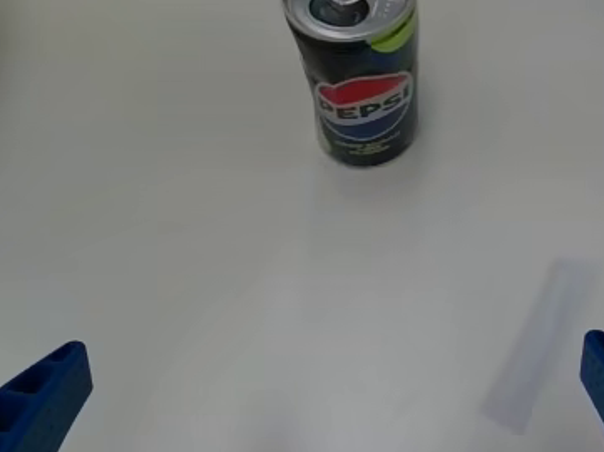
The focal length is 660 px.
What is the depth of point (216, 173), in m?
0.33
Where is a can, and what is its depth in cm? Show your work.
Position in the image: (353, 20)
Endpoints: (303, 64), (418, 35)
Size in the image = √((418 - 303)² + (64 - 35)²) = 119 px
Real size ≈ 4.7 cm
Depth = focal length · real size / size in the image = 660 · 4.7 / 119 = 26.1 cm
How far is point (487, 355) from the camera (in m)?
0.28
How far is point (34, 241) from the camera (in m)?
0.33
